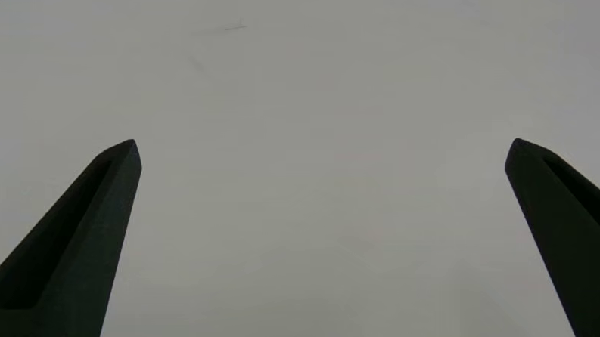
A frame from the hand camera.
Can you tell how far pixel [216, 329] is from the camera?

27.2 centimeters

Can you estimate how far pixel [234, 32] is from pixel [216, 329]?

18.3 centimeters

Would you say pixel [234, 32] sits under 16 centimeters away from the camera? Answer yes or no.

no

